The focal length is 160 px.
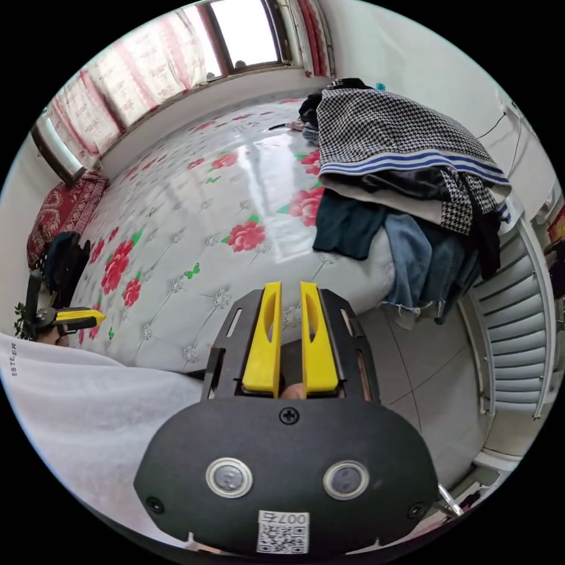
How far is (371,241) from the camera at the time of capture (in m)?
0.153

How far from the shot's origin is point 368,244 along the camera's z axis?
15.0 cm

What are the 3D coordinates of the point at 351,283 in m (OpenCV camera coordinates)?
(0.064, -0.004, 0.147)

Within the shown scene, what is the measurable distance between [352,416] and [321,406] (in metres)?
0.011

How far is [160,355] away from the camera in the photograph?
14.5cm

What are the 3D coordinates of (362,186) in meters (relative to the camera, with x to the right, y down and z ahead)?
(0.103, -0.131, 0.176)

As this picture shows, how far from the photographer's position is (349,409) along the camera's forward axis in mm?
44

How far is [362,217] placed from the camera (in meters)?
0.165

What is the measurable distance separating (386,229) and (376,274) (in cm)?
5.7

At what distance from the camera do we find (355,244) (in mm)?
153

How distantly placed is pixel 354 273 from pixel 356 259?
1.6 cm

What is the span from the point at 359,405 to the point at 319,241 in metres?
0.149

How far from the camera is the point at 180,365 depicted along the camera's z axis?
140 mm

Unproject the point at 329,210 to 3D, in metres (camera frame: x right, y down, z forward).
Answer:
(0.054, -0.091, 0.178)

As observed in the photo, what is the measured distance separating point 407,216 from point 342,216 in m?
0.082

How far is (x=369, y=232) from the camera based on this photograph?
156 millimetres

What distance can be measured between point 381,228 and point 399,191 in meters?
0.076

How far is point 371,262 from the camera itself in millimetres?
150
